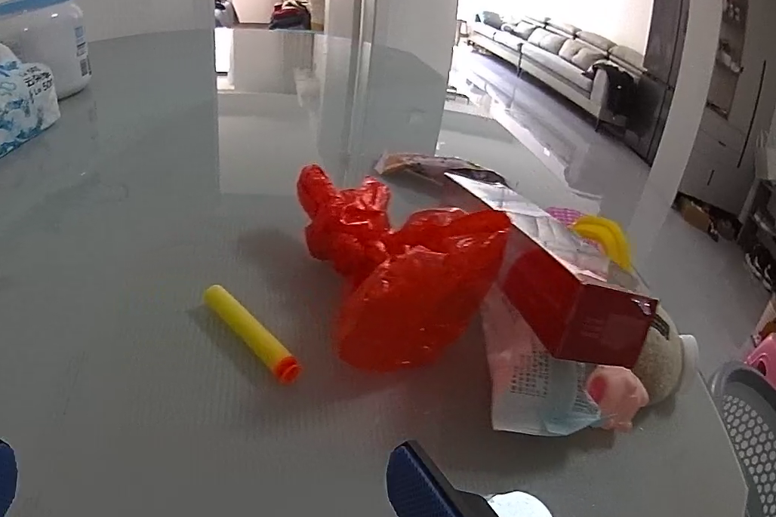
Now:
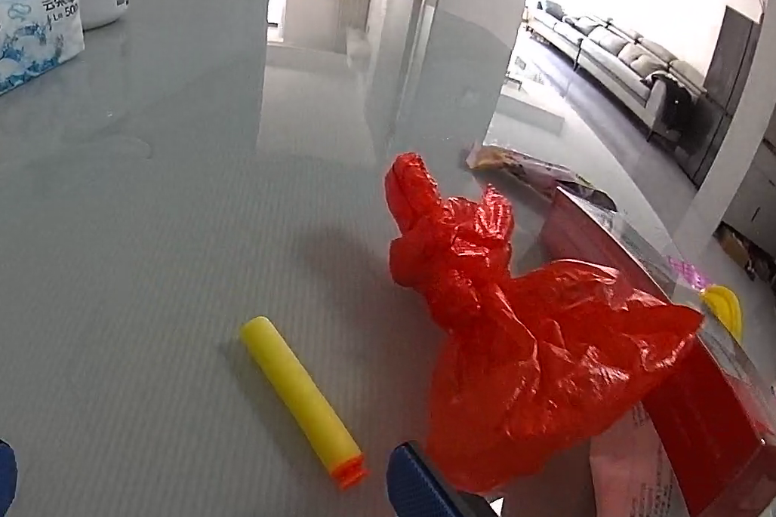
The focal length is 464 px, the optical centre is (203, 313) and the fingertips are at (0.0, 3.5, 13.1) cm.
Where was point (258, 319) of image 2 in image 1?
[214, 286]
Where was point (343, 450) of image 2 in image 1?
[280, 355]
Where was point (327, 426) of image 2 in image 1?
[267, 342]
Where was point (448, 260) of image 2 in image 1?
[339, 229]
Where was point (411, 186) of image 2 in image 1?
[312, 186]
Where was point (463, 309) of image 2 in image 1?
[353, 258]
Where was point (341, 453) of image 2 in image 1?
[279, 356]
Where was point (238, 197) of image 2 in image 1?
[200, 218]
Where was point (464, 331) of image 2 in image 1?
[357, 274]
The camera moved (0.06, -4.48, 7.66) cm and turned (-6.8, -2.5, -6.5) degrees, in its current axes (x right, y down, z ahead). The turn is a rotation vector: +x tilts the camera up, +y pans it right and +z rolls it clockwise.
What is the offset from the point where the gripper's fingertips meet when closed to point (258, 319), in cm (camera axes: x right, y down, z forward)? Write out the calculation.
Match in image 1: (214, 286)
Lens distortion: small
Corrected for the turn = (214, 286) rotated by (6.8, 2.5, 6.5) degrees = (241, 233)
Shift in y = 233 − 319 = -86 px
Pixels from centre = 233 − 313 = -80 px
Depth = (focal length × move down − pixels from centre × move ahead) / shift = (464 × (-4.48) − (-80) × 7.66) / (-86) = (-2078.72 − (-612.8)) / (-86) = -1465.92 / (-86) = 17.0 cm
Right of the camera = (x − centre x) × depth / focal length = (258 − 203) × 17.0 / 464 = 2.0 cm
Down from the camera = (y − centre y) × depth / focal length = (319 − 313) × 17.0 / 464 = 0.2 cm
Offset = (right, down, depth) − fingertips = (2.0, 0.2, 17.0) − (0.0, 3.5, 13.1) = (2.0, -3.3, 3.9) cm
Would the fingertips close on that exact spot? no
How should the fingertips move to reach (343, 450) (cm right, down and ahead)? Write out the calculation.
Match in image 1: (280, 355)
Lens distortion: small
Corrected for the turn = (280, 355) rotated by (6.8, 2.5, 6.5) degrees = (298, 310)
Shift in y = 310 − 450 = -140 px
Pixels from centre = 310 − 313 = -3 px
Depth = (focal length × move down − pixels from centre × move ahead) / shift = (464 × (-4.48) − (-3) × 7.66) / (-140) = (-2078.72 − (-22.98)) / (-140) = -2055.74 / (-140) = 14.7 cm
Right of the camera ≈ 4.8 cm
Down from the camera ≈ 4.7 cm
Offset = (right, down, depth) − fingertips = (4.8, 4.7, 14.7) − (0.0, 3.5, 13.1) = (4.8, 1.2, 1.6) cm
Would the fingertips close on that exact spot? maybe
